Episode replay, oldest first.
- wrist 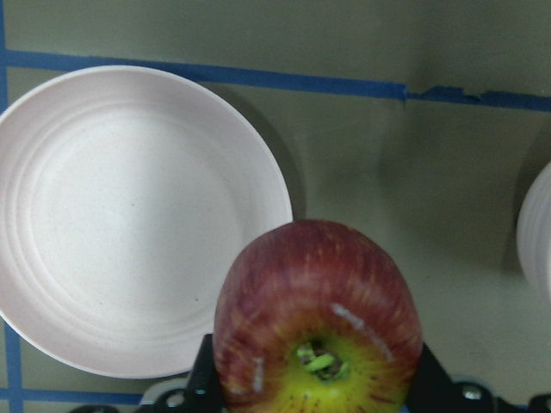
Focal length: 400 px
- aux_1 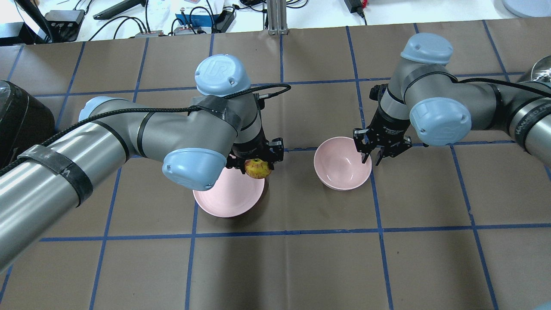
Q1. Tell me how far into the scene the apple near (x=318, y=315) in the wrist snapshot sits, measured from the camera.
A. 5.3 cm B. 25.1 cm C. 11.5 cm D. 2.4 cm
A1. C

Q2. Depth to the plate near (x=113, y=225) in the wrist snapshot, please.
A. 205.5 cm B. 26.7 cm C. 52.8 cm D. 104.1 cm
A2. B

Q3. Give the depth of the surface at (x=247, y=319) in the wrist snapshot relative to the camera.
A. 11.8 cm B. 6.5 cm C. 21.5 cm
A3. A

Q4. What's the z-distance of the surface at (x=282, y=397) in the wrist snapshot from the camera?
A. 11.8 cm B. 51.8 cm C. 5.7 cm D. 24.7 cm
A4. A

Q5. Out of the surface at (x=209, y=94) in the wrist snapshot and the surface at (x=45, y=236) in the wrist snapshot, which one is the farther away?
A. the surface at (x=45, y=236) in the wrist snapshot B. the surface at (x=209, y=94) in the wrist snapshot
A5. A

